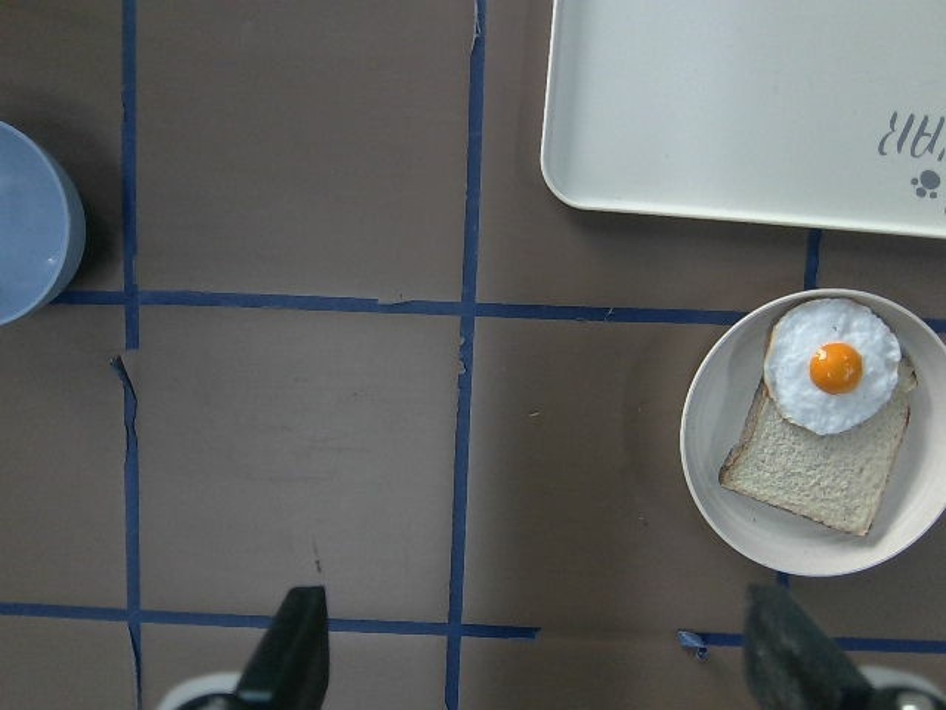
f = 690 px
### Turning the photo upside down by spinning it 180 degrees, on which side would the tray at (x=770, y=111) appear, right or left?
Left.

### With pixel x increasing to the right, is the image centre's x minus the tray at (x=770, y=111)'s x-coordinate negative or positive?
Negative.

